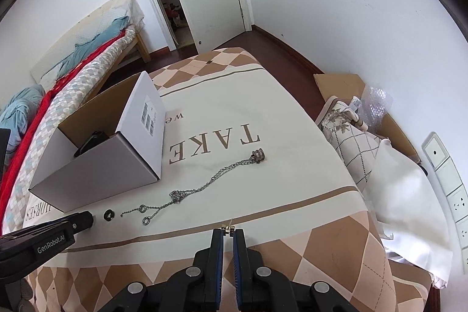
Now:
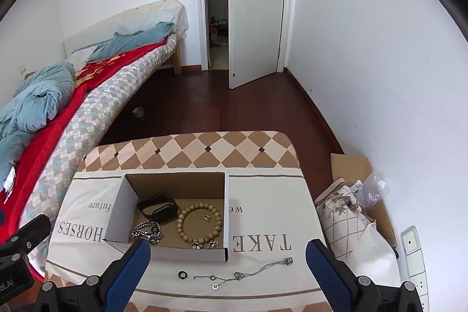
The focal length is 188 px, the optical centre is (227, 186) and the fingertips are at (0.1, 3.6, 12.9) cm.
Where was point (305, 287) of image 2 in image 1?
[305, 194]
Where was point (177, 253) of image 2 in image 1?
[83, 176]
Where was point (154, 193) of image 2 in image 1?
[89, 135]
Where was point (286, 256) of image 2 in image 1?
[253, 150]
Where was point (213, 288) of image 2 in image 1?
[143, 224]
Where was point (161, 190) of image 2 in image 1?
[94, 129]
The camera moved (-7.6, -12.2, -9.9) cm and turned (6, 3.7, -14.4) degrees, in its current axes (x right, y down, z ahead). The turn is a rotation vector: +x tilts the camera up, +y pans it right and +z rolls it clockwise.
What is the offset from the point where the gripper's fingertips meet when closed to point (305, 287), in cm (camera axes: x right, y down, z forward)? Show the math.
Same point in image 1: (305, 194)
Lens distortion: too large to triangulate
Estimated depth ~ 24.7 cm
Right of the camera ~ 12.3 cm
Down from the camera ~ 15.8 cm
Offset = (right, down, depth) - fingertips = (12.3, 15.8, 24.7) - (0.1, 3.6, 12.9) = (12.2, 12.2, 11.8) cm
Between the fingers? no
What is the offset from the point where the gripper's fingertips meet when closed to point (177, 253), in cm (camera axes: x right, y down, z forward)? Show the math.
Same point in image 1: (83, 176)
Lens distortion: too large to triangulate
Estimated depth ~ 23.7 cm
Right of the camera ~ -6.8 cm
Down from the camera ~ 9.1 cm
Offset = (right, down, depth) - fingertips = (-6.8, 9.1, 23.7) - (0.1, 3.6, 12.9) = (-6.9, 5.5, 10.8) cm
Between the fingers? no
